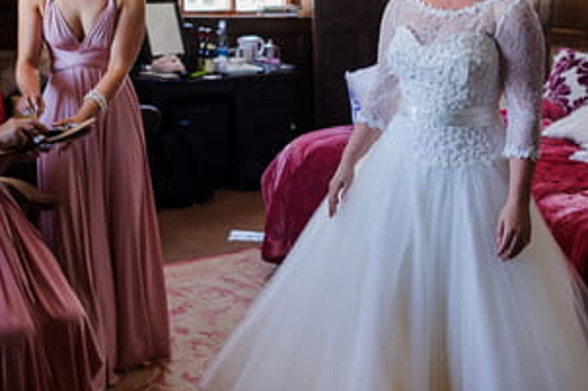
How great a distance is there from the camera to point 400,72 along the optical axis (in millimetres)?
2143

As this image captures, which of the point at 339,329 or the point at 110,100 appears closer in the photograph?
the point at 339,329

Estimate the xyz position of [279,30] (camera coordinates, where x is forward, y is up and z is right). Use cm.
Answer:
(611, 139, -12)

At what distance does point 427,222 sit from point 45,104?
1.45m

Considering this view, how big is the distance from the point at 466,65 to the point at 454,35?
88mm

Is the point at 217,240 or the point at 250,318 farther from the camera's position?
the point at 217,240

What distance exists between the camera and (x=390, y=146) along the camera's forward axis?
7.33ft

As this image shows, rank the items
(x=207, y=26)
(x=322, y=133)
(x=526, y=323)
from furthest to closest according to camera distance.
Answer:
1. (x=207, y=26)
2. (x=322, y=133)
3. (x=526, y=323)

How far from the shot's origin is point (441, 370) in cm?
204

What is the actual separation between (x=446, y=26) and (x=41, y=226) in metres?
1.56

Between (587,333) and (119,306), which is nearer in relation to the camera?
(587,333)

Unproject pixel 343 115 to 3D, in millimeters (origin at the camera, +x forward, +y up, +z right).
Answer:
(6190, 677, 420)

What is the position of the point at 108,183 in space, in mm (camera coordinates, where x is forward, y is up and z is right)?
(2670, 43, -677)

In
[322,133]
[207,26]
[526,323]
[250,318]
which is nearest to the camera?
[526,323]

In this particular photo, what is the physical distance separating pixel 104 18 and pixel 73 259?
0.86 m

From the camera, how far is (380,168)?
2223mm

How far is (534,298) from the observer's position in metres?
2.00

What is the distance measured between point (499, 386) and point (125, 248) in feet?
4.70

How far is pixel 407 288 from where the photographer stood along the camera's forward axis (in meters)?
2.04

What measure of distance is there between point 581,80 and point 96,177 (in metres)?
2.99

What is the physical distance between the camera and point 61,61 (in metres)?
2.59

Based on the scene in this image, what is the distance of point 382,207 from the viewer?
2135 millimetres

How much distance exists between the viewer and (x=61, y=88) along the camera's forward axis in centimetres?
258
